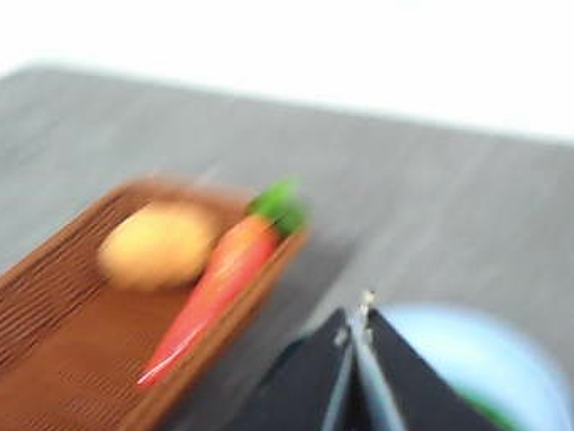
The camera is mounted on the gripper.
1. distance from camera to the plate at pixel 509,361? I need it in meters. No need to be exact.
0.51 meters
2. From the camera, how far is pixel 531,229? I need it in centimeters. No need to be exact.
66 centimeters
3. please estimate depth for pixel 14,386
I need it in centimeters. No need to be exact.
57 centimeters
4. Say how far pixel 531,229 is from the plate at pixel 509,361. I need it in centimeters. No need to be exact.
19 centimeters
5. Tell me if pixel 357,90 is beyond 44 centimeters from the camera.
yes
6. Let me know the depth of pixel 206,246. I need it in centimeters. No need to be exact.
61 centimeters
